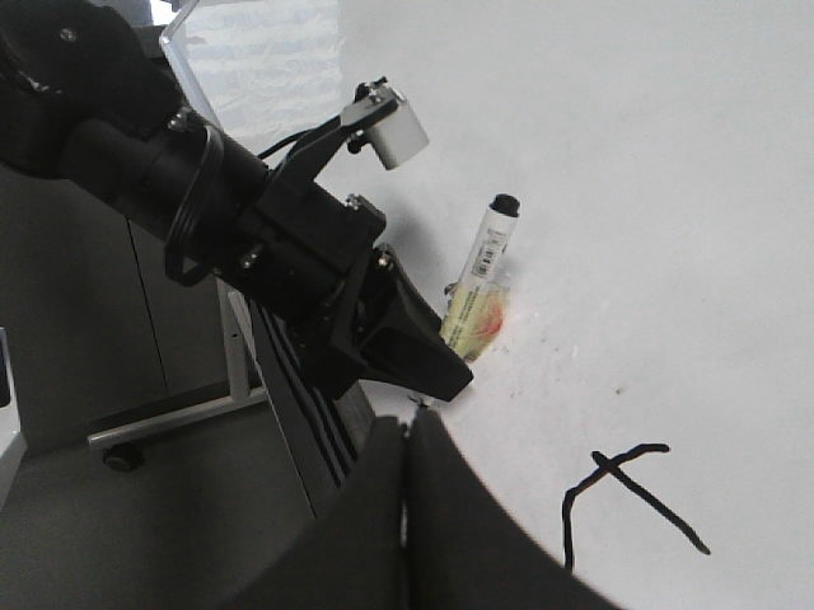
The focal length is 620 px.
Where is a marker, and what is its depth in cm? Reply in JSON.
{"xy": [462, 320], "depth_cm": 33.8}
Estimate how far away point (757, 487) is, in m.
0.248
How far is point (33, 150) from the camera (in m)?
0.267
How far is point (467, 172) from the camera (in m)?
0.400
